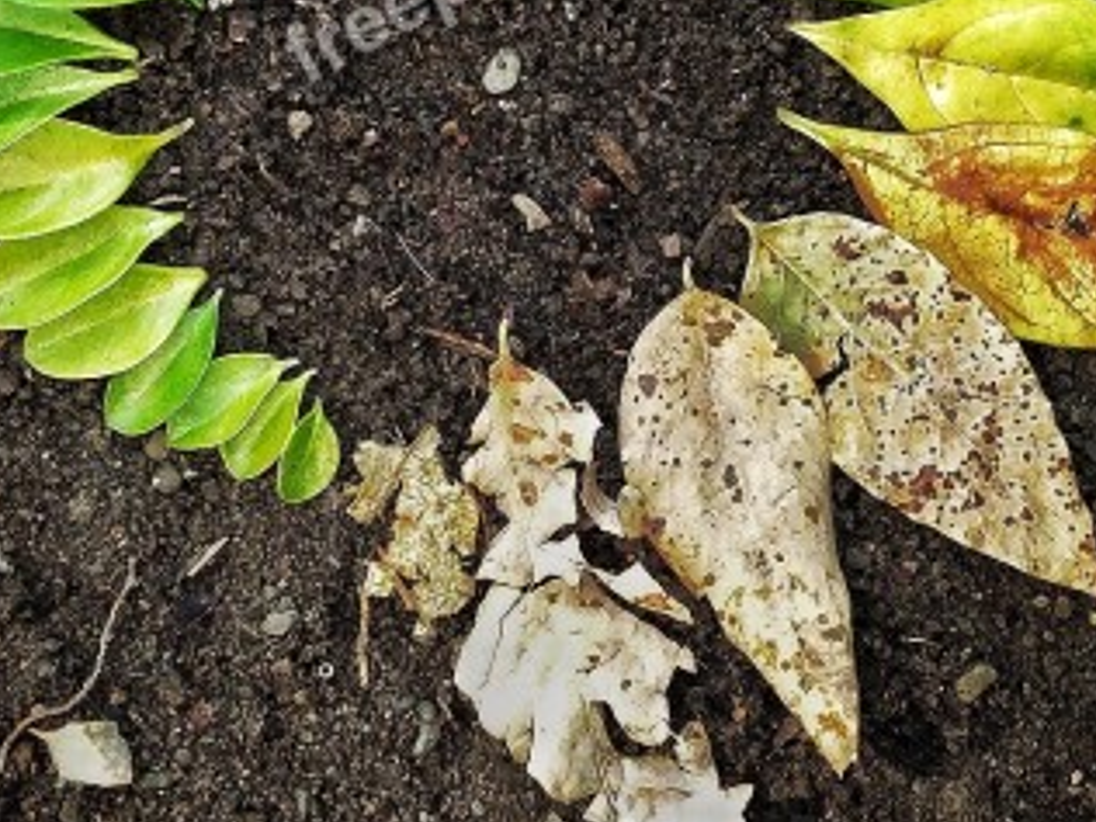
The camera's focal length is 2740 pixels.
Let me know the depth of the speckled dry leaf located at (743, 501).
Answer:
461 mm
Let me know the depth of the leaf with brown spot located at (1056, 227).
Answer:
459 mm
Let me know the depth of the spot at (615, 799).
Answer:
460 mm
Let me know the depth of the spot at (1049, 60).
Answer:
456 mm
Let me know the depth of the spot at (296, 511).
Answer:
469 mm
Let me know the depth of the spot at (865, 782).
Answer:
464 mm
